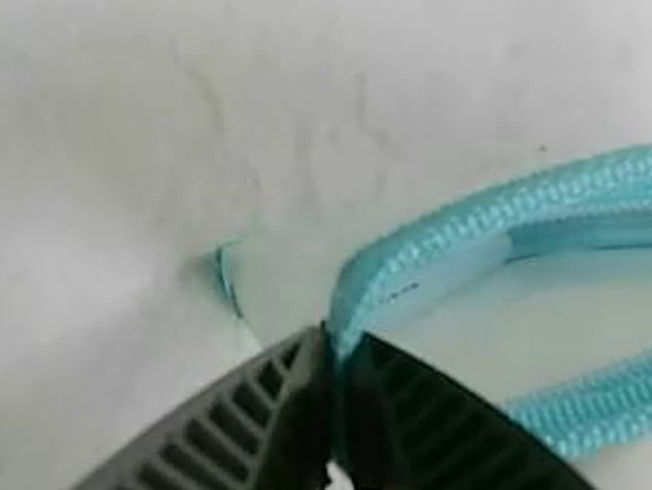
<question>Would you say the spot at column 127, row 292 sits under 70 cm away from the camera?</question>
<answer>Yes</answer>
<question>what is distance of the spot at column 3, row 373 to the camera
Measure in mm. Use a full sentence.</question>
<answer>Along the camera's viewing axis, the spot at column 3, row 373 is 321 mm out.</answer>
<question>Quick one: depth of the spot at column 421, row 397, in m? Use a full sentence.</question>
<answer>Along the camera's viewing axis, the spot at column 421, row 397 is 0.119 m out.</answer>
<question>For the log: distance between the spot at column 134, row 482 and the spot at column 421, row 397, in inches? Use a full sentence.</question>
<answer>The actual distance between the spot at column 134, row 482 and the spot at column 421, row 397 is close to 1.4 in.</answer>
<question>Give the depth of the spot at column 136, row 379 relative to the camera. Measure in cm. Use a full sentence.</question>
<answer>Looking through the camera, the spot at column 136, row 379 is about 32.2 cm away.</answer>
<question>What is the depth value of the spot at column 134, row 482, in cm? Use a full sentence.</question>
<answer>The spot at column 134, row 482 sits 10.3 cm from the camera.</answer>
